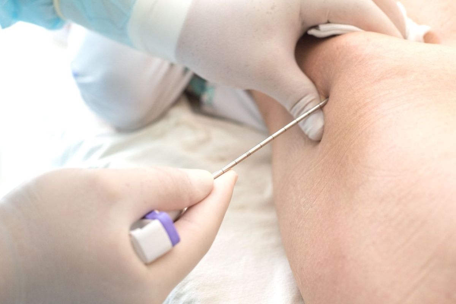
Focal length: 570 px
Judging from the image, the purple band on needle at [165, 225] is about 0.020 m long.
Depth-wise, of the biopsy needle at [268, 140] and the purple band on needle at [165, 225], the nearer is the purple band on needle.
